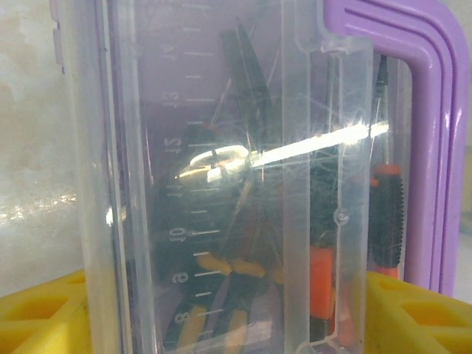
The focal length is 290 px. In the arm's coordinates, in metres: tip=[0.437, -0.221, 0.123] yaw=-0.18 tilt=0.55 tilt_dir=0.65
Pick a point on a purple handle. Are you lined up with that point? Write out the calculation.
Purple handle: at (418, 32)
Spot straight below the gripper: (233, 285)
Offset right in the picture ≈ 0.051 m
Offset up in the picture ≈ 0.079 m
Picture right, in the arm's axes = (cos(yaw), sin(yaw)) = (cos(-0.18), sin(-0.18)) = (0.984, -0.179)
Picture up, in the arm's axes = (-sin(yaw), cos(yaw)) = (0.179, 0.984)
Move = offset right · picture right + offset up · picture up = 0.051 · (0.984, -0.179) + 0.079 · (0.179, 0.984) = (0.064, 0.069) m
New position = tip + move = (0.437, -0.221) + (0.064, 0.069) = (0.501, -0.152) m
Distance to move = √(0.064² + 0.069²) = 0.094 m
Lined up (within 0.02 m)? 0.094 ≥ 0.02, so no
